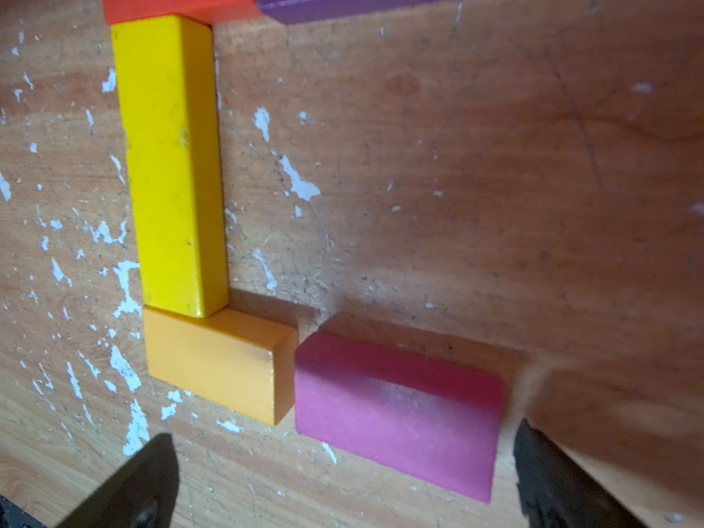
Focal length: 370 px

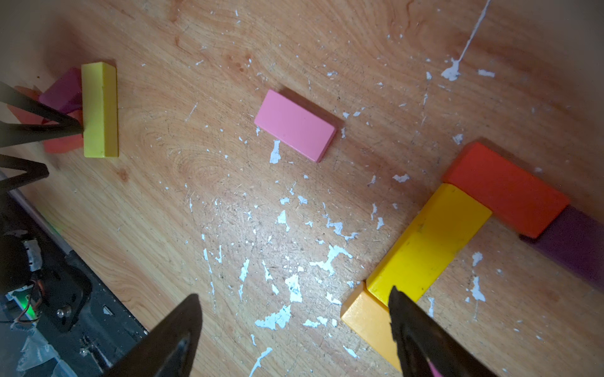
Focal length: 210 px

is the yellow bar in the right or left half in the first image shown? left
